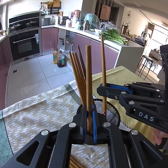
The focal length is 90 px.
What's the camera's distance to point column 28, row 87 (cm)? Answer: 125.4 cm.
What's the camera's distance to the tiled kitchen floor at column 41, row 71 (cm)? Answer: 157.7 cm.
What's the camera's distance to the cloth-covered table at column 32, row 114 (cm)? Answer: 23.8 cm.
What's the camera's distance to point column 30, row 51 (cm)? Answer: 179.5 cm.
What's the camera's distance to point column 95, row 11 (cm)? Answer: 246.6 cm.
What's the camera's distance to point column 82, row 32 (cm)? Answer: 99.9 cm.
